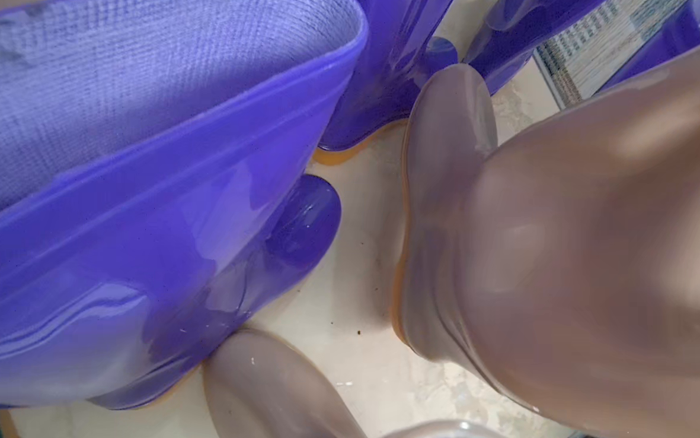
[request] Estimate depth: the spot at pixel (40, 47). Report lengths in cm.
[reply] ~10.0 centimeters.
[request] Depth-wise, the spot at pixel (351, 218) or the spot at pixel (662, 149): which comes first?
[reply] The spot at pixel (662, 149).
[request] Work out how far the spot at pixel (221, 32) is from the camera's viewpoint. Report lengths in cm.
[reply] ~12.5 centimeters.
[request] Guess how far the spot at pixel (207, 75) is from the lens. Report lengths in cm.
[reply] ~13.1 centimeters.
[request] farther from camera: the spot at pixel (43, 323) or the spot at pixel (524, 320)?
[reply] The spot at pixel (524, 320).
